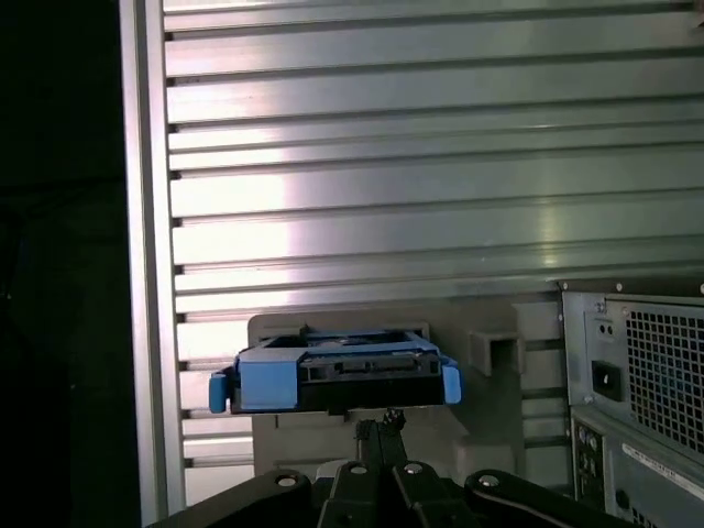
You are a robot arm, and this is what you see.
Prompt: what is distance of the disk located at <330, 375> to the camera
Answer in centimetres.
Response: Around 20.4 centimetres.

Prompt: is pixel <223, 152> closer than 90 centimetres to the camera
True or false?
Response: true

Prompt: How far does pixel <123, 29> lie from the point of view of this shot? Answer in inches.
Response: I'd say 14.4 inches.

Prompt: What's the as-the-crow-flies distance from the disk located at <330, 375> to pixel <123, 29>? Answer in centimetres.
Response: I get 35.2 centimetres.

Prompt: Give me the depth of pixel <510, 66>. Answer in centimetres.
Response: Depth: 36.0 centimetres.

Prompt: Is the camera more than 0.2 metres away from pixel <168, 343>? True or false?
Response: true

